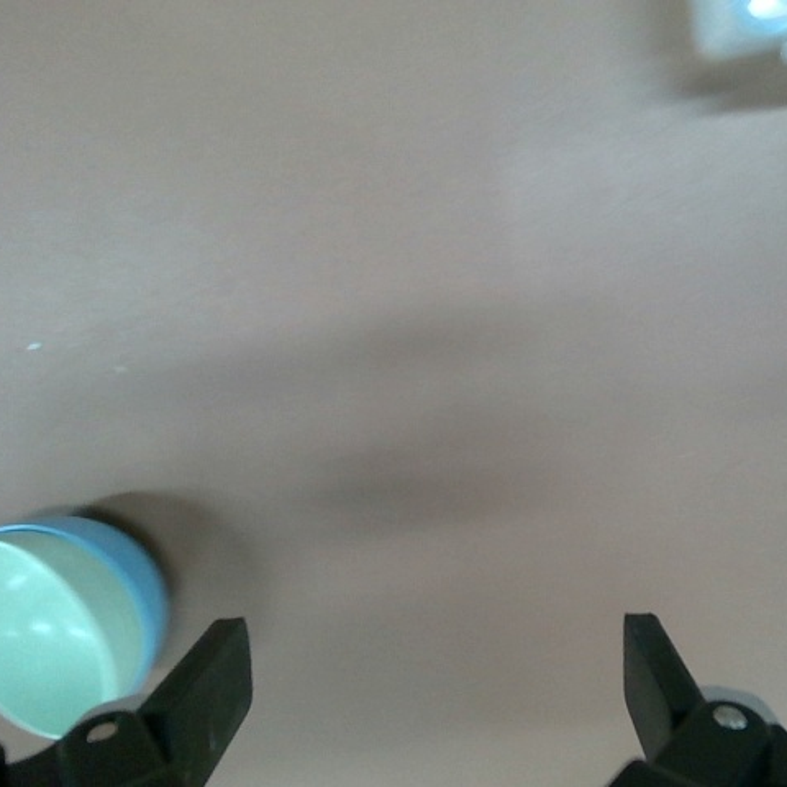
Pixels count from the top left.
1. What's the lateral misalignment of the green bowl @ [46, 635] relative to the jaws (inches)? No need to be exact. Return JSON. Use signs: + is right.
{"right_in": -11}
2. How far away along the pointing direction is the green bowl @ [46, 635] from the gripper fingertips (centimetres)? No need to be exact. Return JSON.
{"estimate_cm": 25}
